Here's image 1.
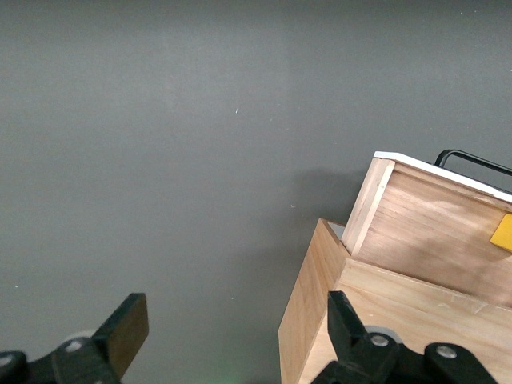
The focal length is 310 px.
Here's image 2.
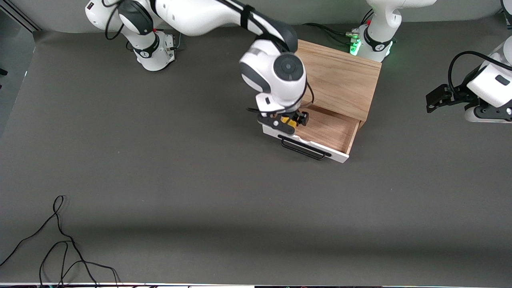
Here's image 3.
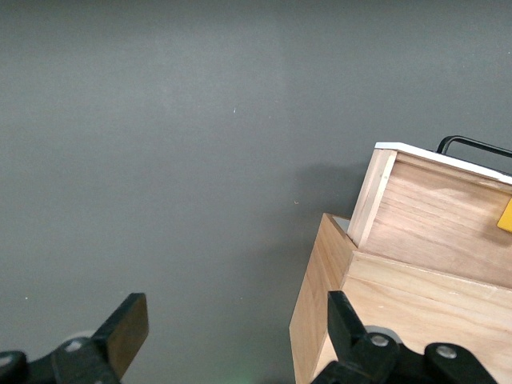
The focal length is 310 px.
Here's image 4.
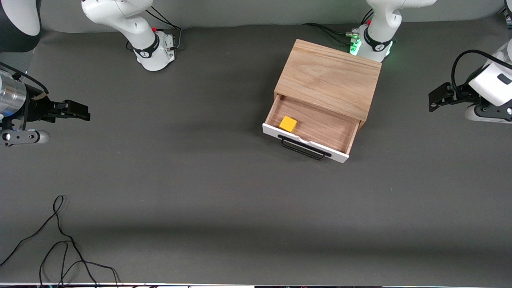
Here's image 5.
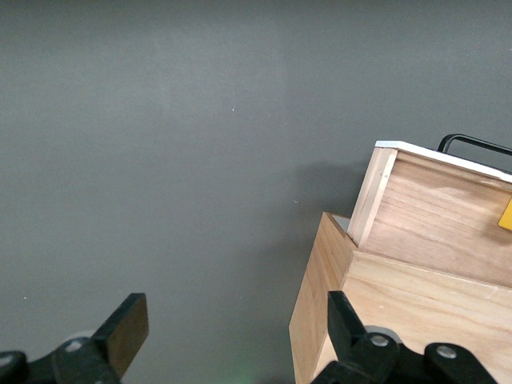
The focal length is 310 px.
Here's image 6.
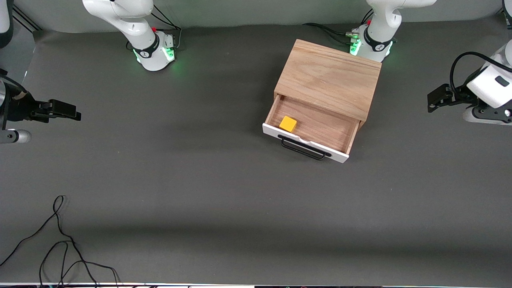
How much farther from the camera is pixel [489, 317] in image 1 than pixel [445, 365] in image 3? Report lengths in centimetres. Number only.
31.1
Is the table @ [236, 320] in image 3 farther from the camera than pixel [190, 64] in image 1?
yes
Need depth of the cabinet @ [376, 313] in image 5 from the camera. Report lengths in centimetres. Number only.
40.2
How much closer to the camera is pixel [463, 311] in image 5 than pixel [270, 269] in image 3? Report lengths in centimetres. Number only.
22.7
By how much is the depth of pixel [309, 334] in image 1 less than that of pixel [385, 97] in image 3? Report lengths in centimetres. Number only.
10.8
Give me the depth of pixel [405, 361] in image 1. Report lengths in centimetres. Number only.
10.1
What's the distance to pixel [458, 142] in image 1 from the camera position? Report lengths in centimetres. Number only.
56.4
